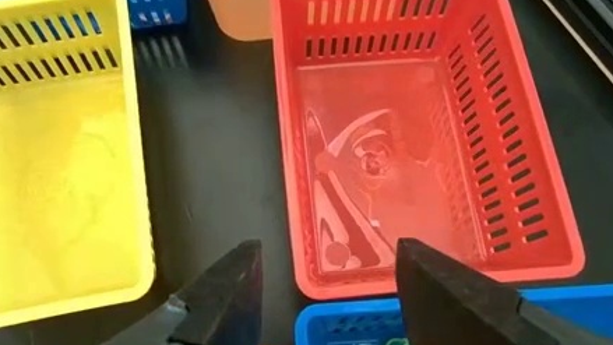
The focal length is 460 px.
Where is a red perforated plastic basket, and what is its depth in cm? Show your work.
Position in the image: (506, 118)
Edges: (282, 140), (544, 117)
Span in pixels = √((544 − 282)² + (140 − 117)²) = 263 px
True span ≈ 11.5 cm
Distance from the camera = focal length × true span / span in pixels = 460 × 11.5 / 263 = 20.1 cm
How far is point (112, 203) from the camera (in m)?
0.238
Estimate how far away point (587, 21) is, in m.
0.274
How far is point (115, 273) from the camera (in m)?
0.225
